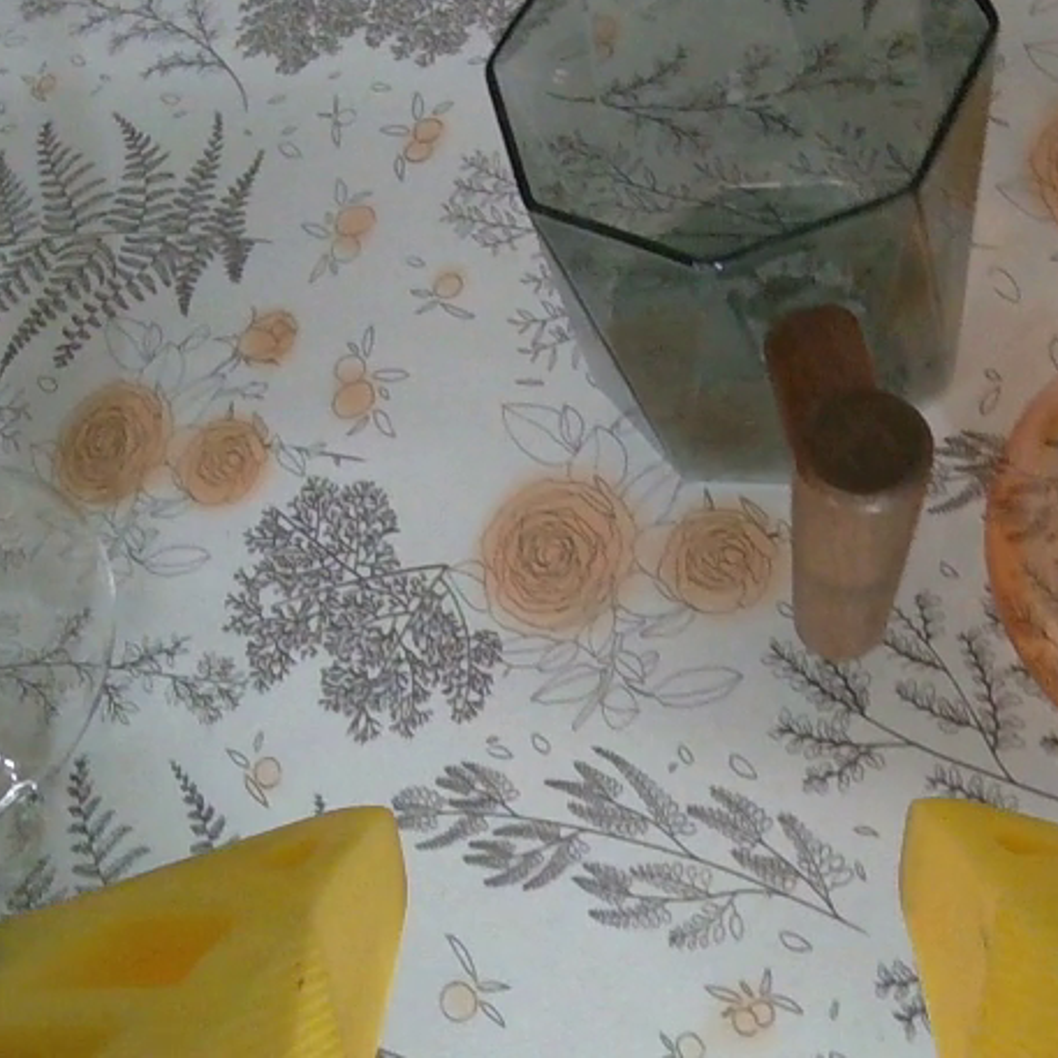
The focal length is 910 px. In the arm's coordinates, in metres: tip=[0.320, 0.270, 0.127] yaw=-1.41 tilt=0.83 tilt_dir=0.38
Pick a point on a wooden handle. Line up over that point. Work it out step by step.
Wooden handle: at (857, 443)
Going straight down, the gripper lands at: (769, 845)
Gap right in the picture ≈ 0.026 m
Gap up in the picture ≈ 0.052 m
Picture right, in the arm's axes = (cos(yaw), sin(yaw)) = (cos(-1.41), sin(-1.41)) = (0.160, -0.987)
Picture up, in the arm's axes = (-sin(yaw), cos(yaw)) = (0.987, 0.160)
Move = gap right · picture right + gap up · picture up = 0.026 · (0.160, -0.987) + 0.052 · (0.987, 0.160) = (0.055, -0.017) m
New position = tip + move = (0.320, 0.270) + (0.055, -0.017) = (0.375, 0.253) m
Distance to move = √(0.055² + (-0.017)²) = 0.058 m
Already lined up (within 0.02 m)? 0.058 ≥ 0.02, so no
